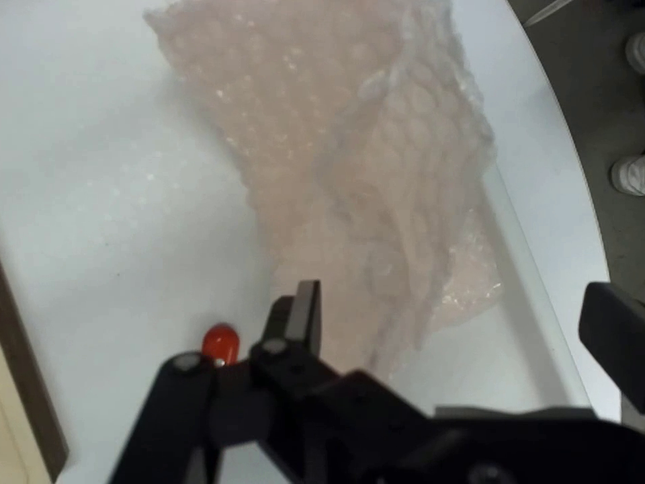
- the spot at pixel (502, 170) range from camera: 28.9 cm
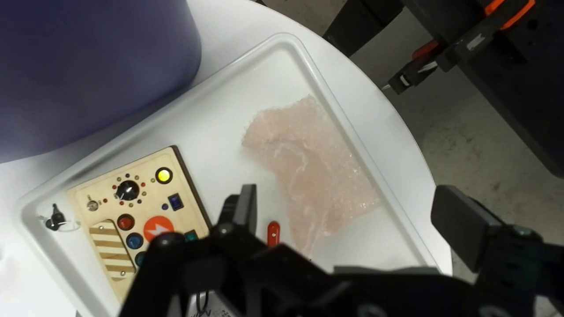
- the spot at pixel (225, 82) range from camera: 45.7 cm
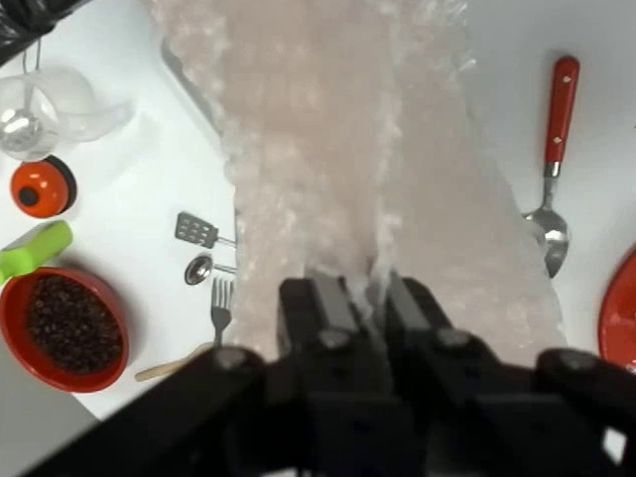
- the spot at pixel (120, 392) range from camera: 88.1 cm
